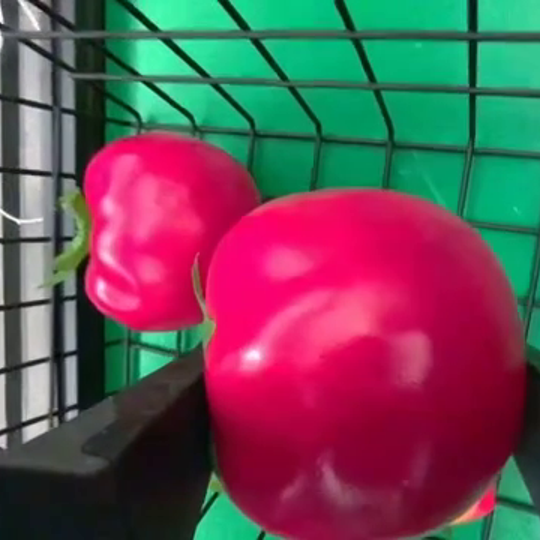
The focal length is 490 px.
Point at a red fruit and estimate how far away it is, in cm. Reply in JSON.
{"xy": [368, 368], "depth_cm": 7.3}
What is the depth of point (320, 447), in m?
0.074
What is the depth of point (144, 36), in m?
0.133
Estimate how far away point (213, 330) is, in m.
0.084
